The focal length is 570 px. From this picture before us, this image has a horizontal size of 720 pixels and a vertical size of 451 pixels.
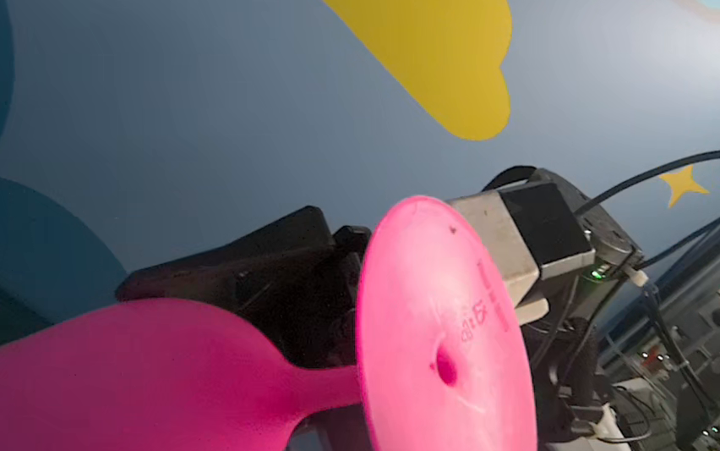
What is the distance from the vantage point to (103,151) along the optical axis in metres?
0.68

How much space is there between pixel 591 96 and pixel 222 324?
0.60m

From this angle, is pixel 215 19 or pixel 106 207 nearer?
pixel 215 19

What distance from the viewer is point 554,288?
0.601 feet

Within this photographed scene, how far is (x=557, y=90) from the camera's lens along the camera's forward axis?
65.2 centimetres

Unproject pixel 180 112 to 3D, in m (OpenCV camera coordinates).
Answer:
(-0.208, -0.123, 0.661)

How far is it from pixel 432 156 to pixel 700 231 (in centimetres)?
36.5

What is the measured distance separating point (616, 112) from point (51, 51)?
0.65 metres

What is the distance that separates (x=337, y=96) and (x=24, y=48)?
13.73 inches

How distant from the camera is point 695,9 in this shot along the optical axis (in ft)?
2.02

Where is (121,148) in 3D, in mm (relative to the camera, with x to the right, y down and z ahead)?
(-283, -86, 680)

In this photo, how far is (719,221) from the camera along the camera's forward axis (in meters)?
0.72

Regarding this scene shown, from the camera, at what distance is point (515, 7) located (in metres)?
0.61

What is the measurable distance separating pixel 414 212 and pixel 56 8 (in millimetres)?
627

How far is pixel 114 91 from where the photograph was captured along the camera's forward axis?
0.65 m

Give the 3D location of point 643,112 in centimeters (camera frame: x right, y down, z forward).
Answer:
(34.1, -12.6, 66.5)

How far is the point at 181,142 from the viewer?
2.220 ft

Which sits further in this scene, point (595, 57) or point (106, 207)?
point (106, 207)

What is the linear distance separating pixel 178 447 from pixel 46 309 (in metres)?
0.71

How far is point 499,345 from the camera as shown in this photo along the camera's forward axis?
15.0 cm

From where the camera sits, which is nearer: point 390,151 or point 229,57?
point 229,57
